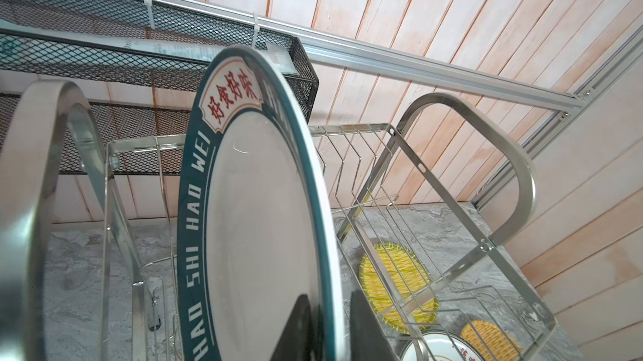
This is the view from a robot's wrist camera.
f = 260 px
My fingers vs the steel dish rack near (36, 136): how far apart, left to right?
Answer:
left 11.2 centimeters
In this picture, how far from the camera is the steel dish rack?
Answer:
10.0 centimeters
Looking through the gripper camera, what's the vertical distance between the gripper's aim line and the steel dish rack?
Answer:
up 4.9 centimeters
